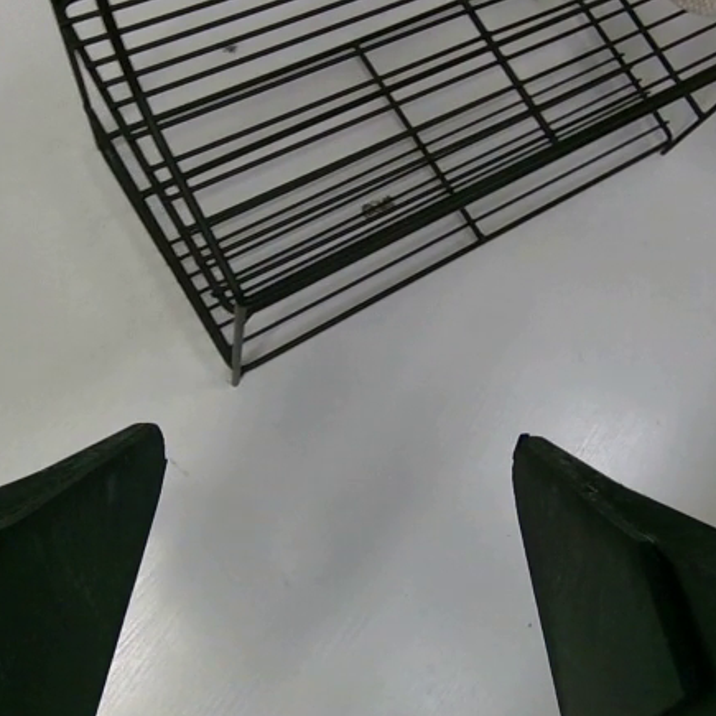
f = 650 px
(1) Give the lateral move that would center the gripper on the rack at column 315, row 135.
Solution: Left by 32 mm.
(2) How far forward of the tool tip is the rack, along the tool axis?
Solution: 371 mm.
